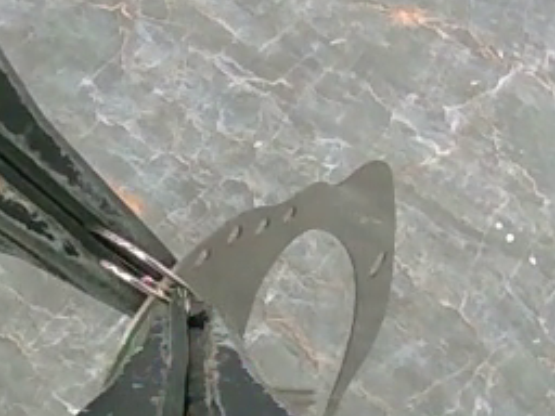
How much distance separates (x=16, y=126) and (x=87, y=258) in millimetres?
26

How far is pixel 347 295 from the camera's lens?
397mm

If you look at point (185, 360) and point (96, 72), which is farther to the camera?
point (96, 72)

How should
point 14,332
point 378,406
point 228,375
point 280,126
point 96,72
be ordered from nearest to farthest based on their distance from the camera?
point 228,375 → point 378,406 → point 14,332 → point 280,126 → point 96,72

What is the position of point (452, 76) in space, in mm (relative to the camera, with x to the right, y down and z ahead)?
(82, -62, 454)

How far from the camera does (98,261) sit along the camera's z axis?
15.8 cm

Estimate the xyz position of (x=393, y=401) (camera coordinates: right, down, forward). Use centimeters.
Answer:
(4.4, 7.6, 37.1)

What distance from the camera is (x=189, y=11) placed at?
49.4cm

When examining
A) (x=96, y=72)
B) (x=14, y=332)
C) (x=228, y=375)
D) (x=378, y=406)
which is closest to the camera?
(x=228, y=375)

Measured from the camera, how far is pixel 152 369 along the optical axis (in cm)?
11.2

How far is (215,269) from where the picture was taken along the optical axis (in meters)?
0.41

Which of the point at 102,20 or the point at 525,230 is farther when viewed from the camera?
the point at 102,20

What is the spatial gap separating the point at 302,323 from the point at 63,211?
0.25 metres

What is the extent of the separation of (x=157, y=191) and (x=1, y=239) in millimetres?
272

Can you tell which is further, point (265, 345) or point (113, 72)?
point (113, 72)

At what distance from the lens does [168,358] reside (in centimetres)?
11.6

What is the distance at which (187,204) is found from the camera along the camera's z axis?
429mm

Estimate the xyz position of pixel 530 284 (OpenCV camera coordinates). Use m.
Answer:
(0.102, 0.032, 0.392)

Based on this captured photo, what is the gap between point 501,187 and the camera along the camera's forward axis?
41.8cm

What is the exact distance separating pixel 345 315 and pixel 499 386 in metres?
0.07

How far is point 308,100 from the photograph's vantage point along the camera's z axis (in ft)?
1.49

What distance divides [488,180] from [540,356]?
0.276 ft

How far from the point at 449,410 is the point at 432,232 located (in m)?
0.08
